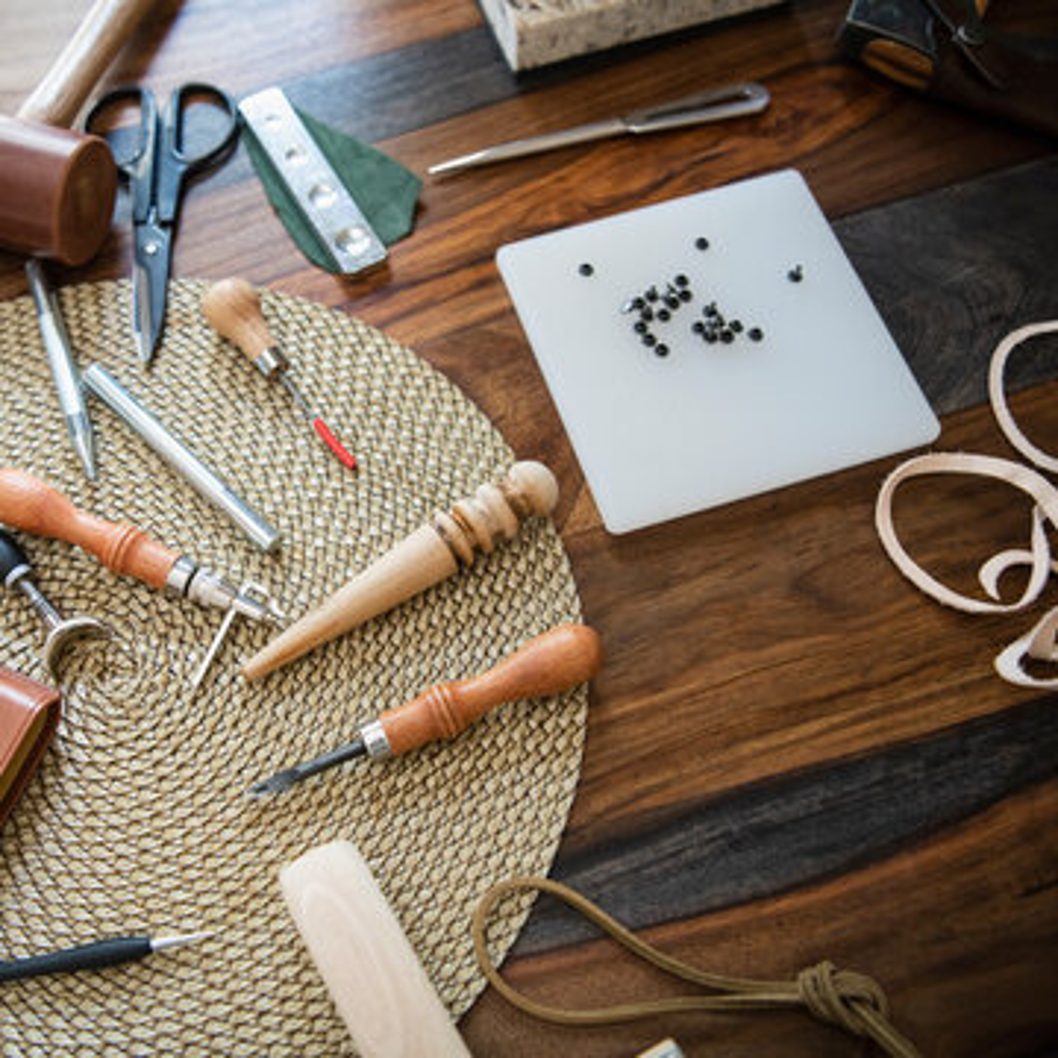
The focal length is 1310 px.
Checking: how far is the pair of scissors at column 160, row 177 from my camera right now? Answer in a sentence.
Measured from the camera, the pair of scissors at column 160, row 177 is 62.2 centimeters away.
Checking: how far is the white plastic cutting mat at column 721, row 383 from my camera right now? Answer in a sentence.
Measured from the camera, the white plastic cutting mat at column 721, row 383 is 59.2 centimeters away.
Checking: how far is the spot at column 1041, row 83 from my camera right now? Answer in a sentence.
Measured from the camera, the spot at column 1041, row 83 is 62.1 centimeters away.
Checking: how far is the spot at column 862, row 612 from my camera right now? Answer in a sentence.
Measured from the camera, the spot at column 862, row 612 is 55.6 centimeters away.
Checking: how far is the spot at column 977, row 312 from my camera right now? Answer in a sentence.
Measured from the camera, the spot at column 977, row 312 is 60.6 centimeters away.
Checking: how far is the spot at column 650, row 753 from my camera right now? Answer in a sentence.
Measured from the camera, the spot at column 650, row 753 is 53.6 centimeters away.
